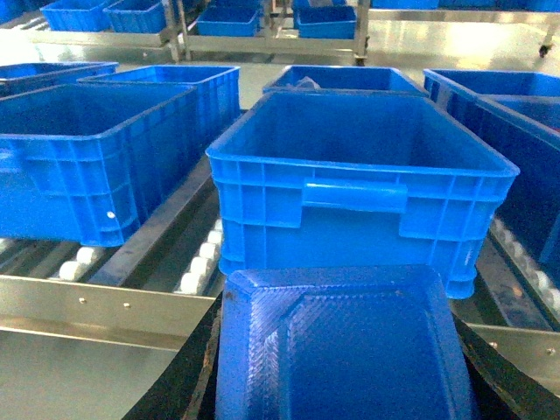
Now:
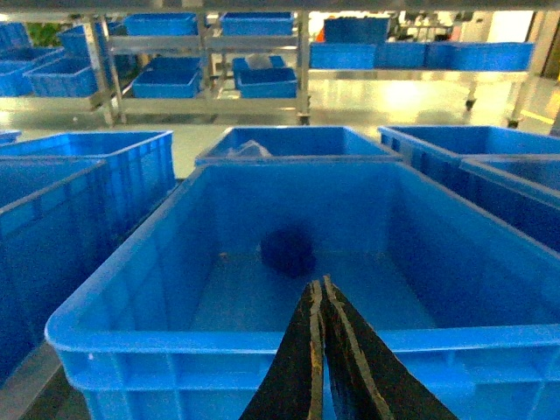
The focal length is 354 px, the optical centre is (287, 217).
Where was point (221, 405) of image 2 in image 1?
[284, 199]
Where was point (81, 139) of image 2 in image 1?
[165, 72]
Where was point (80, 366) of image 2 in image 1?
[219, 171]
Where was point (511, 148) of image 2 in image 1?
[548, 94]
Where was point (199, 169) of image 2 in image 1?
[267, 95]
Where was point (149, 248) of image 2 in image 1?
[241, 135]
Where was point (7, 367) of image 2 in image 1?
[150, 208]
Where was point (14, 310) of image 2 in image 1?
[152, 176]
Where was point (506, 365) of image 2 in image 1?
[428, 187]
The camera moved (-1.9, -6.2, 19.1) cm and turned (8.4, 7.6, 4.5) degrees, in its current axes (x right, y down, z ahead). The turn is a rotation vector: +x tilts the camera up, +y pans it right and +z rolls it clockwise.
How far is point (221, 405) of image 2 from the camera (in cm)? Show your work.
Same point in image 1: (284, 199)
Lens distortion: small
With the camera's turn undone = (284, 199) rotated by (-8.4, -7.6, -4.5) degrees = (237, 253)
Parallax in y = 253 − 405 = -152 px
Pixels from centre = 253 − 217 = 36 px
Depth = (focal length × move down − pixels from centre × move ahead) / parallax = (354 × (-6.2) − 36 × 19.1) / (-152) = (-2194.8 − 687.6) / (-152) = -2882.4 / (-152) = 19.0 cm
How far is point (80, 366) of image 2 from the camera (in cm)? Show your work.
Same point in image 1: (219, 171)
Lens distortion: small
With the camera's turn undone = (219, 171) rotated by (-8.4, -7.6, -4.5) degrees = (168, 230)
Parallax in y = 230 − 366 = -136 px
Pixels from centre = 230 − 217 = 13 px
Depth = (focal length × move down − pixels from centre × move ahead) / parallax = (354 × (-6.2) − 13 × 19.1) / (-136) = (-2194.8 − 248.3) / (-136) = -2443.1 / (-136) = 18.0 cm
